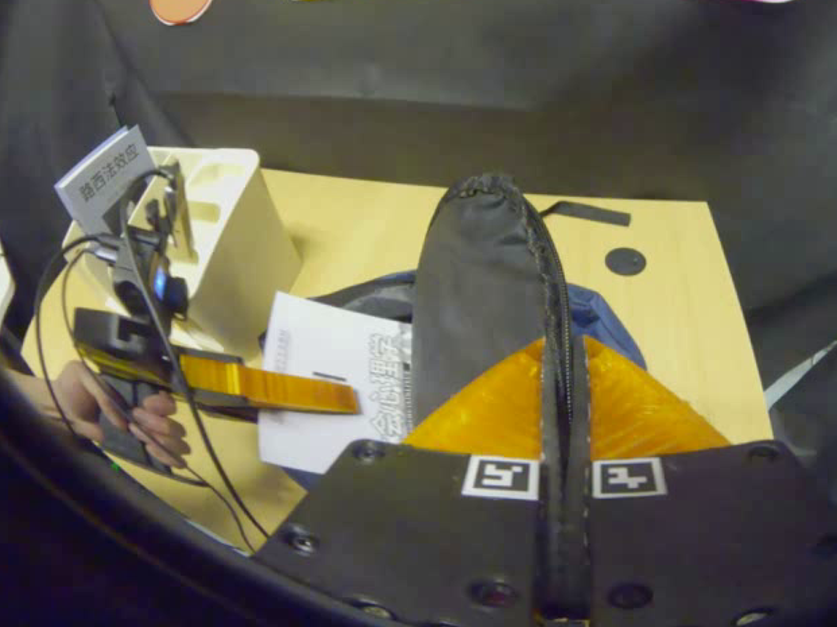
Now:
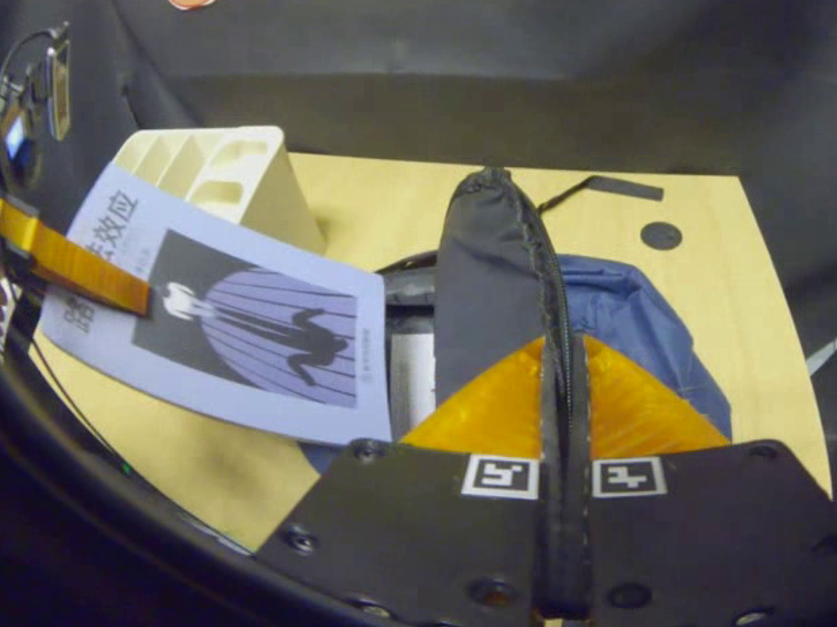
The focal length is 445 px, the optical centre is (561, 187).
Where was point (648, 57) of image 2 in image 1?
[615, 85]
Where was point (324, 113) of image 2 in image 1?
[302, 134]
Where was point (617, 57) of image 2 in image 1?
[584, 85]
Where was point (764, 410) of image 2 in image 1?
hidden
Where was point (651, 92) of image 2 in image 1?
[618, 119]
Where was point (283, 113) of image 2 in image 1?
[264, 133]
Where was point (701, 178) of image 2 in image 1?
[669, 204]
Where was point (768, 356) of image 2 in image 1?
[725, 381]
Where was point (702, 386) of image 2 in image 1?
hidden
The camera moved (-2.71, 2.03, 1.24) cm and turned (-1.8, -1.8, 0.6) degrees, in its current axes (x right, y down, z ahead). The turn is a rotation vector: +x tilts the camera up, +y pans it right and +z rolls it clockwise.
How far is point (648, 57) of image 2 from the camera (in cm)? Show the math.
In image 1: (615, 85)
Lens distortion: too large to triangulate
Estimated depth ≈ 55.2 cm
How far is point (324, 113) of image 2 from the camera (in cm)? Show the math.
In image 1: (302, 134)
Lens distortion: too large to triangulate
Estimated depth ≈ 70.2 cm
